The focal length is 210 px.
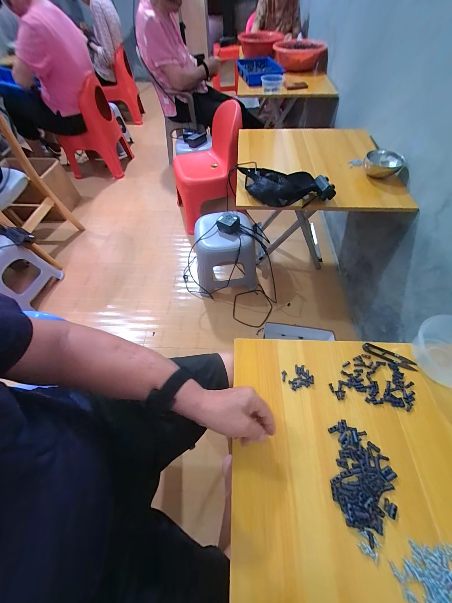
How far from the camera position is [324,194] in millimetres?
678

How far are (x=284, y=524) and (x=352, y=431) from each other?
0.579 feet

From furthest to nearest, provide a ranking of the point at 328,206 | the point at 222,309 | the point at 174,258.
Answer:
1. the point at 174,258
2. the point at 222,309
3. the point at 328,206

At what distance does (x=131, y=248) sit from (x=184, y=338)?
797 mm

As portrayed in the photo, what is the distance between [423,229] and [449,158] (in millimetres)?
191

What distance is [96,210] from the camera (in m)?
1.741

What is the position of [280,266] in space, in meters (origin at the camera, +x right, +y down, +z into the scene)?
(0.316, -0.206, 1.235)

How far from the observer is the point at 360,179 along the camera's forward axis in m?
0.817

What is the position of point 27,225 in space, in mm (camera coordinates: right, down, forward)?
(-1454, -559, 1555)

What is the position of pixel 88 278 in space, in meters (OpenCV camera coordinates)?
(-0.848, -0.140, 1.313)

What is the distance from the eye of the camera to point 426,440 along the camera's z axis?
358mm

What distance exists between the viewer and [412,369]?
41.9 cm

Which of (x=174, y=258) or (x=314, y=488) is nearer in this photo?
(x=314, y=488)

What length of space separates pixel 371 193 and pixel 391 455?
0.836 m

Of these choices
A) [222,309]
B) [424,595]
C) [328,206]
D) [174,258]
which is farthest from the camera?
[174,258]

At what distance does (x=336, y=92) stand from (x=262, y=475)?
1914mm

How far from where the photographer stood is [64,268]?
4.469 ft

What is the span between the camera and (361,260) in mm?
1028

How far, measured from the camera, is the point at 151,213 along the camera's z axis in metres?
1.644

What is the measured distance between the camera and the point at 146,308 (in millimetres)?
1132

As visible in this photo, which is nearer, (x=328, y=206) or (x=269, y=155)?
(x=328, y=206)

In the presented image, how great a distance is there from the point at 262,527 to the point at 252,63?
7.341 feet
